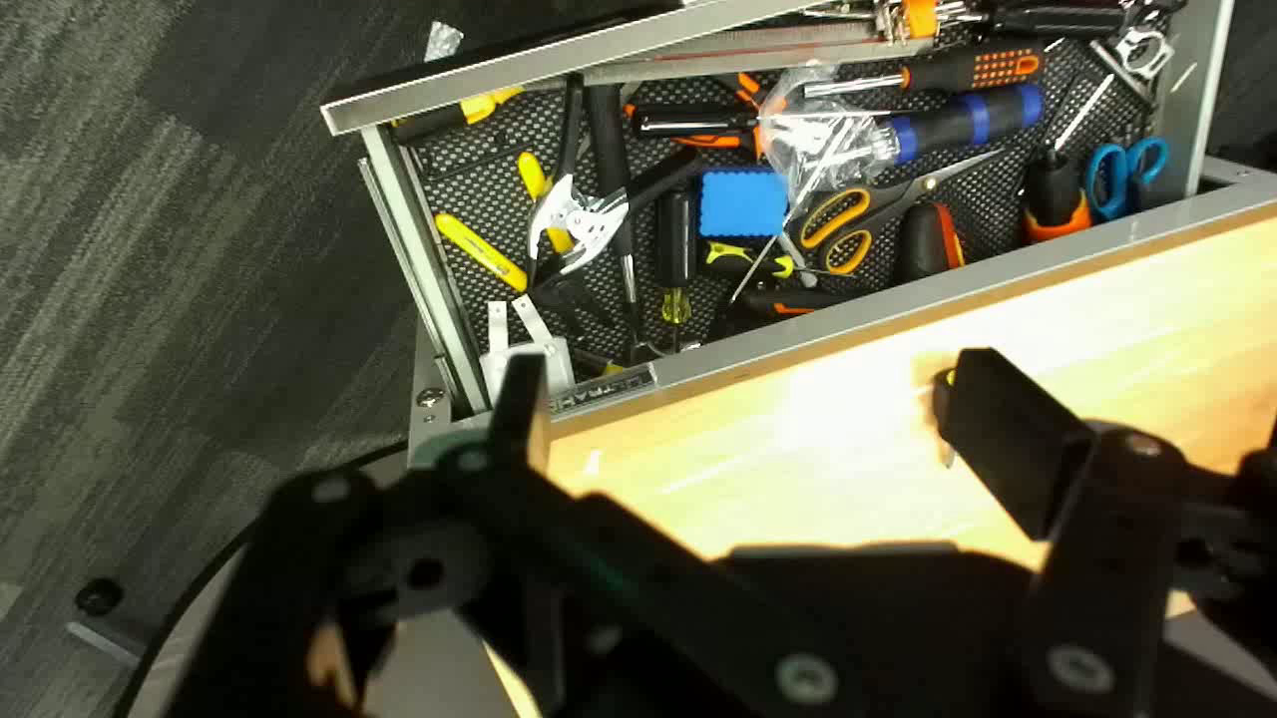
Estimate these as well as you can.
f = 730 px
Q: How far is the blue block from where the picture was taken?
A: 556 mm.
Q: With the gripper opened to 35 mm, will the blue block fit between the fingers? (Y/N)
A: N
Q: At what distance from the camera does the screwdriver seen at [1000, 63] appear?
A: Maybe 565 mm.
